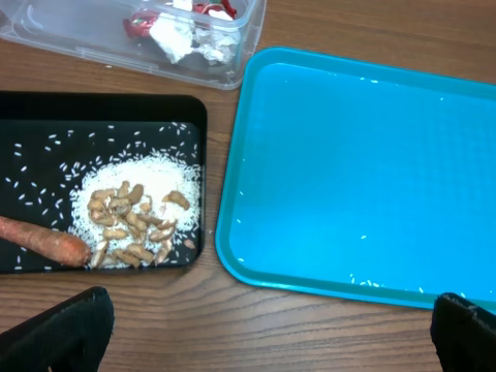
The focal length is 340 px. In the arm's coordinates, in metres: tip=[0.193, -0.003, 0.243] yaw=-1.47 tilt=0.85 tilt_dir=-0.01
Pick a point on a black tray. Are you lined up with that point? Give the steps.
Black tray: pixel (0, 119)
Where the gripper would land, going straight down: (237, 318)
Gap right in the picture ≈ -0.275 m
Gap up in the picture ≈ 0.203 m
Picture right, in the arm's axes = (cos(yaw), sin(yaw)) = (cos(-1.47), sin(-1.47)) = (0.101, -0.995)
Picture up, in the arm's axes = (-sin(yaw), cos(yaw)) = (0.995, 0.101)
Move = gap right × picture right + gap up × picture up = -0.275 × (0.101, -0.995) + 0.203 × (0.995, 0.101) = (0.174, 0.294) m
New position = tip + move = (0.193, -0.003) + (0.174, 0.294) = (0.367, 0.291) m
Distance to move = √(0.174² + 0.294²) = 0.342 m
Lined up (within 0.02 m)? 0.342 ≥ 0.02, so no
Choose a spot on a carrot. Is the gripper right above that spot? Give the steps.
Carrot: pixel (58, 246)
Where the gripper would land, going straight down: (237, 318)
Gap right in the picture ≈ -0.165 m
Gap up in the picture ≈ 0.057 m
Picture right, in the arm's axes = (cos(yaw), sin(yaw)) = (cos(-1.47), sin(-1.47)) = (0.101, -0.995)
Picture up, in the arm's axes = (-sin(yaw), cos(yaw)) = (0.995, 0.101)
Move = gap right × picture right + gap up × picture up = -0.165 × (0.101, -0.995) + 0.057 × (0.995, 0.101) = (0.040, 0.170) m
New position = tip + move = (0.193, -0.003) + (0.040, 0.170) = (0.233, 0.167) m
Distance to move = √(0.040² + 0.170²) = 0.175 m
Lined up (within 0.02 m)? 0.175 ≥ 0.02, so no
